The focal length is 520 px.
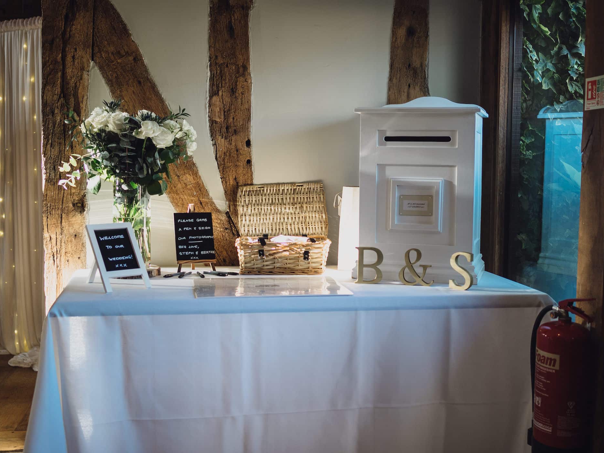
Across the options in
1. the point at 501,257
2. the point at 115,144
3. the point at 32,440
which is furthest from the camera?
the point at 501,257

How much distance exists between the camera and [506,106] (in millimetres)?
2260

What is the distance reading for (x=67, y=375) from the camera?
5.24 ft

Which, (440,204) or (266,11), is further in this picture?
(266,11)

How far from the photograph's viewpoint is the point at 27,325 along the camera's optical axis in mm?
3027

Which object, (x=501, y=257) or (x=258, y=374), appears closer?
(x=258, y=374)

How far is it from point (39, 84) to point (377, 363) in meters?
2.45

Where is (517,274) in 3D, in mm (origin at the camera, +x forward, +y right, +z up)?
(2199, 902, -201)

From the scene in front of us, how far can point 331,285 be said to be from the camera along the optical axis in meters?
1.91

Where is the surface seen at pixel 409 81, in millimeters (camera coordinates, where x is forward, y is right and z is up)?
(2428, 499, 674)

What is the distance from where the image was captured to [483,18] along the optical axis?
2405 mm

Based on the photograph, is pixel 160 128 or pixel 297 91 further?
pixel 297 91

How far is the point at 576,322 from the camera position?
1.68 meters

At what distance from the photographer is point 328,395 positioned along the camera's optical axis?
5.67 ft

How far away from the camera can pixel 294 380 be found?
1.71 meters

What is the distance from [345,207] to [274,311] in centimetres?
74

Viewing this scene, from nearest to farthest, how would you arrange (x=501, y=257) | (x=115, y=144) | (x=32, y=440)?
(x=32, y=440)
(x=115, y=144)
(x=501, y=257)

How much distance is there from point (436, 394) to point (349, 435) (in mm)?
324

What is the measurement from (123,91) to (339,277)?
1.26m

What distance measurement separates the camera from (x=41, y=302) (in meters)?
3.05

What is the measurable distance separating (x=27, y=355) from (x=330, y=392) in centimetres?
210

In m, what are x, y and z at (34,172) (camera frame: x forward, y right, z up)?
(2.98, -1.54, 0.31)

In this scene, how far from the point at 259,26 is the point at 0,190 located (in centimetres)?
183
